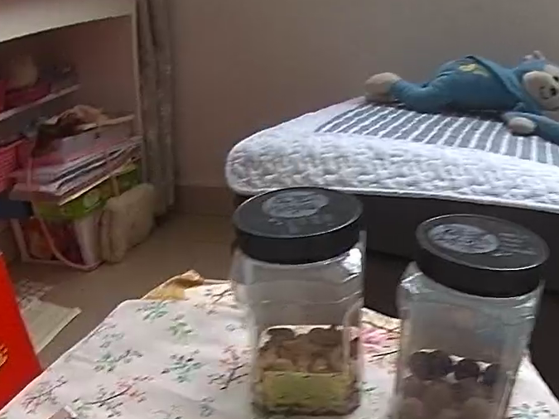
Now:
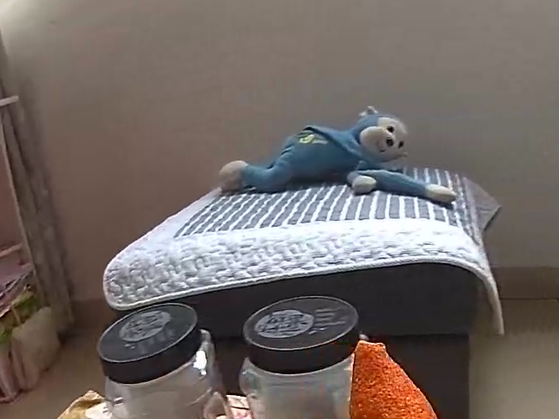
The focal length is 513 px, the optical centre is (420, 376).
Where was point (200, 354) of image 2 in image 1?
[355, 251]
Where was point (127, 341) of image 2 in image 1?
[273, 216]
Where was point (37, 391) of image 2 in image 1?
[121, 265]
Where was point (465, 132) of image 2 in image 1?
out of view
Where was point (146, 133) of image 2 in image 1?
[290, 30]
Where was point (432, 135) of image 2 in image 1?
out of view
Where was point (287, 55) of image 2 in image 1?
out of view
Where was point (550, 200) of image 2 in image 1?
out of view
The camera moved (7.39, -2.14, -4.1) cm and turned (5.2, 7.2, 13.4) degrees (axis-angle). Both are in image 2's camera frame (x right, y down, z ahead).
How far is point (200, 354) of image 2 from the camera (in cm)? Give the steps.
In image 1: (355, 251)
Lens distortion: too large to triangulate
Depth: about 38.8 cm
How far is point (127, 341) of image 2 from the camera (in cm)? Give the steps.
In image 1: (273, 216)
Lens distortion: too large to triangulate
Depth: about 36.5 cm
